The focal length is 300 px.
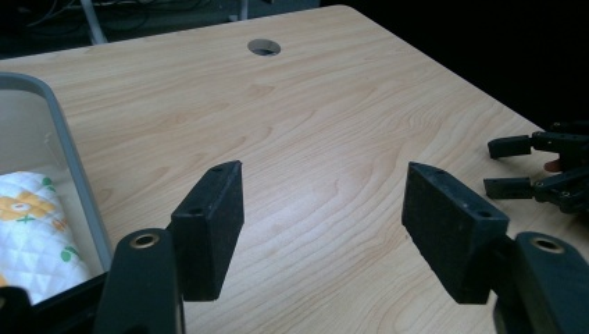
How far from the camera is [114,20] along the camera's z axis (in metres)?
1.59

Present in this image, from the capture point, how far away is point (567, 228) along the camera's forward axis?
0.31 metres

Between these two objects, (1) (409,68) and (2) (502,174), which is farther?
(1) (409,68)

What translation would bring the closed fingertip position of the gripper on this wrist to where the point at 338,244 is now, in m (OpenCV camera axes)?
(0.028, 0.058, 0.145)

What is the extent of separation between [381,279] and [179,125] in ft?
0.81

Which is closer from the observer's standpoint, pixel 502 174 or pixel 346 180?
pixel 346 180

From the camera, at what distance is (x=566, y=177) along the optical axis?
272mm

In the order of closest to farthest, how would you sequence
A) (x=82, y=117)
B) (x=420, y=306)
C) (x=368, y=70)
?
(x=420, y=306), (x=82, y=117), (x=368, y=70)

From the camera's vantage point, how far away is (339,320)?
0.22 metres

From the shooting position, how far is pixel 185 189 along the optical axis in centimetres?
27.0

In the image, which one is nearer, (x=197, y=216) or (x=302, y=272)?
(x=197, y=216)

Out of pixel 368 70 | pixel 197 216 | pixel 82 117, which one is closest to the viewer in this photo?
pixel 197 216

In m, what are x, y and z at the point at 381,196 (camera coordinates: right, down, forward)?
(0.086, 0.029, 0.299)

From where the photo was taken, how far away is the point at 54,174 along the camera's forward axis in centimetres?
25.1

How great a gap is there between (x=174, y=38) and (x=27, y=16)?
152.7cm

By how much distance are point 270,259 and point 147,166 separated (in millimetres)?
144

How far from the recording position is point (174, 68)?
0.38 m

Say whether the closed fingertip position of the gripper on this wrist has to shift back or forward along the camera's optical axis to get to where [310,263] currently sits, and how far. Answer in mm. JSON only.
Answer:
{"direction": "forward", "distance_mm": 130}

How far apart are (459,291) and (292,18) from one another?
0.53m

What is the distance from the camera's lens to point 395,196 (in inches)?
11.90

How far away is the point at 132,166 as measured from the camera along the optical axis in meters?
0.28

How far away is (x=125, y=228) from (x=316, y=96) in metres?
0.26

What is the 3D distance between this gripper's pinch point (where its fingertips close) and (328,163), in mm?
205

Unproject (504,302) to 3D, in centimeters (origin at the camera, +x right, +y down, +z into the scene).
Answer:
(4.5, 2.9, 6.5)

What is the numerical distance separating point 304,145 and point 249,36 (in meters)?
0.23

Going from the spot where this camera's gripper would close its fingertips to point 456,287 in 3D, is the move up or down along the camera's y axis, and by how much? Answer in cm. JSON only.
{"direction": "down", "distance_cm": 2.3}

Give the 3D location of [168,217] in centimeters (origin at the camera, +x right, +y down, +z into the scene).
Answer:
(-10.5, 4.2, 25.0)
